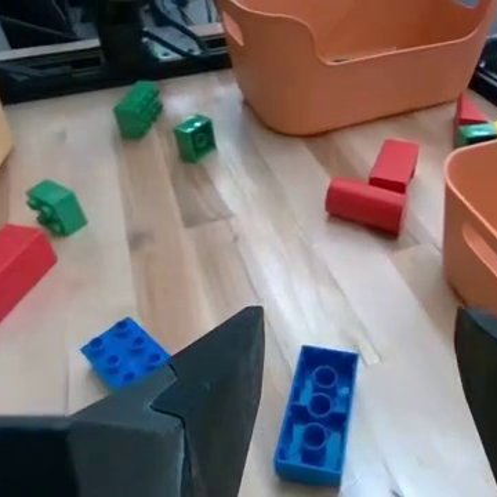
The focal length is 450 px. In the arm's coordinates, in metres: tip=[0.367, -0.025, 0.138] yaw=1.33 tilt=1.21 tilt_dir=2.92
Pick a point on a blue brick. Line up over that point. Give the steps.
Blue brick: at (315, 402)
Where the gripper would land: below the image
Offset right in the image ≈ -0.014 m
Offset up in the image ≈ 0.050 m
Image right, in the arm's axes = (cos(yaw), sin(yaw)) = (cos(1.33), sin(1.33)) = (0.238, 0.971)
Image up, in the arm's axes = (-sin(yaw), cos(yaw)) = (-0.971, 0.238)
Move = offset right × image right + offset up × image up = -0.014 × (0.238, 0.971) + 0.050 × (-0.971, 0.238) = (-0.052, -0.002) m
New position = tip + move = (0.367, -0.025) + (-0.052, -0.002) = (0.315, -0.027) m
Length of the move = √((-0.052)² + (-0.002)²) = 0.052 m
Lined up to begin with (within 0.02 m)? 0.052 ≥ 0.02, so no
